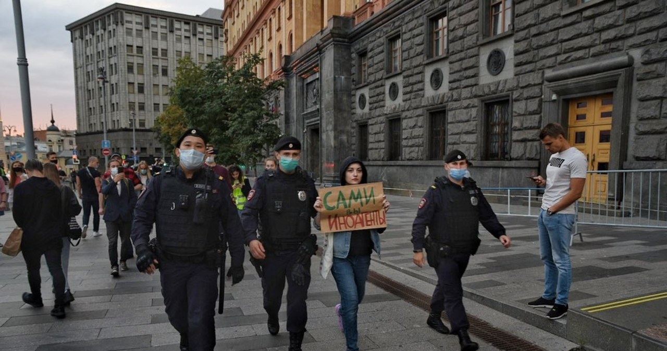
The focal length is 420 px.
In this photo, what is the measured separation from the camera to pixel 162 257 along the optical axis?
328 cm

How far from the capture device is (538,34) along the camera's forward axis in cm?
1182

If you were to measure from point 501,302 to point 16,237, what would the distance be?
5.41m

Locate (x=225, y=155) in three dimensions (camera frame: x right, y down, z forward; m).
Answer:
(-4.42, -0.80, 17.06)

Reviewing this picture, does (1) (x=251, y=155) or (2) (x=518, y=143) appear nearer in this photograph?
(2) (x=518, y=143)

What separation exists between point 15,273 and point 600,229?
430 inches

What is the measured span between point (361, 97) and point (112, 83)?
2627 inches

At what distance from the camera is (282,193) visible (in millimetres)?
3770

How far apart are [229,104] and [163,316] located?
14567 mm

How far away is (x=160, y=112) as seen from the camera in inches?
2931

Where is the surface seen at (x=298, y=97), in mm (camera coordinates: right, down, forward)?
(-2325, -5149, 27609)

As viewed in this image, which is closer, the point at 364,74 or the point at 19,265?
the point at 19,265

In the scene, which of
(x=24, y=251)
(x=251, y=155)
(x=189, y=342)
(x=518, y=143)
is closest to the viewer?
(x=189, y=342)

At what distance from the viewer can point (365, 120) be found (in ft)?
68.3

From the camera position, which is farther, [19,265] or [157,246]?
[19,265]

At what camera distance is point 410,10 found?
56.2 feet

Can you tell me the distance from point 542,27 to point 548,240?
31.2 feet

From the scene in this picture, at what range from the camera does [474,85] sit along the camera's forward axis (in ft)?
46.4

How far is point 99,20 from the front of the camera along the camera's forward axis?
73938mm

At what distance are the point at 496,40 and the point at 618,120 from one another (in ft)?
15.3

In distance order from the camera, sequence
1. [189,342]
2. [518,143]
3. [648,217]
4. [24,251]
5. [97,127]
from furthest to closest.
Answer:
[97,127]
[518,143]
[648,217]
[24,251]
[189,342]

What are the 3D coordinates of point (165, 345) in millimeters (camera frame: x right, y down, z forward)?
(-1568, 1588, 3898)

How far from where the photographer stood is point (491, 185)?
44.1ft
